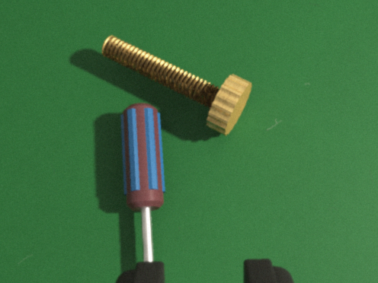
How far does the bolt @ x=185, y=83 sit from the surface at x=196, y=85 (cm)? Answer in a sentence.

I'd say 0.8cm.

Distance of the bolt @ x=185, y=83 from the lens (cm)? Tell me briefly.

Looks like 32.7cm.

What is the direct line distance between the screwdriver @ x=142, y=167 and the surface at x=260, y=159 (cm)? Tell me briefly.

Around 8.0cm, point to point.

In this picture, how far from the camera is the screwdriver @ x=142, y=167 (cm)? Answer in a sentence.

The depth is 31.2cm.

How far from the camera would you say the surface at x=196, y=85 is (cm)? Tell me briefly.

32.4cm or so.

